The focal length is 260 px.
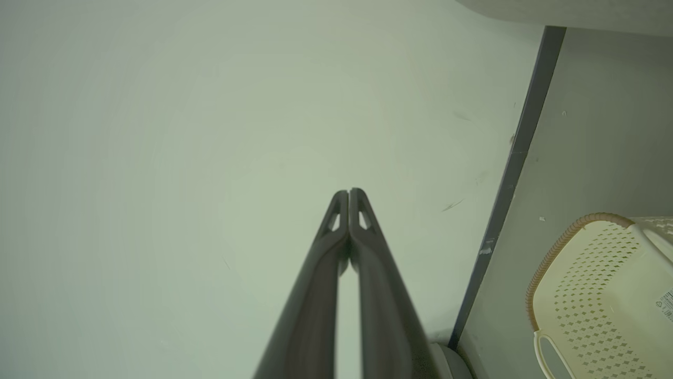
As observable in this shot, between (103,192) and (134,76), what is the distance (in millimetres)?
286

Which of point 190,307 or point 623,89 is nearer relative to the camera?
point 623,89

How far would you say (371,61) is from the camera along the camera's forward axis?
0.48m

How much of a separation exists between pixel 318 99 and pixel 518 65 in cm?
40.5

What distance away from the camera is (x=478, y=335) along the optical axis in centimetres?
100.1

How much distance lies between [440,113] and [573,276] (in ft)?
1.26

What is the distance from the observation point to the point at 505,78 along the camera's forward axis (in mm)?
526

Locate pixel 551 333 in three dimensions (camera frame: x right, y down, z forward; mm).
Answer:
(389, 263, 458)

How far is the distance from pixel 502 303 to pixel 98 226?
3.776 feet

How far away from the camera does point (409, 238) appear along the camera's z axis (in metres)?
0.79

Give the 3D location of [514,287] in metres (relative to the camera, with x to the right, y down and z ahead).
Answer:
(0.517, 0.288, 0.752)

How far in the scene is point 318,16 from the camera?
43.1 cm

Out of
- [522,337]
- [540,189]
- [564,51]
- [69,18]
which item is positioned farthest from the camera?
[522,337]

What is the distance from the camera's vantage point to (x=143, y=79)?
1.459ft

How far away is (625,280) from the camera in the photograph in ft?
1.37

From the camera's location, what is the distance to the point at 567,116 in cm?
51.1

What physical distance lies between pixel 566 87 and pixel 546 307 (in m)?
0.43

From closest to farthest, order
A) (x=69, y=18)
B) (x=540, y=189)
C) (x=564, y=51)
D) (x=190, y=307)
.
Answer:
1. (x=69, y=18)
2. (x=564, y=51)
3. (x=540, y=189)
4. (x=190, y=307)

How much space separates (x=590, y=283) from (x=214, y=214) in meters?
0.78

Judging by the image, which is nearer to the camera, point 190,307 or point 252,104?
point 252,104

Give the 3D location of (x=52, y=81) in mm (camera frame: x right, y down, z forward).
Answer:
(-493, -185, 422)

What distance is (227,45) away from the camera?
0.44 m
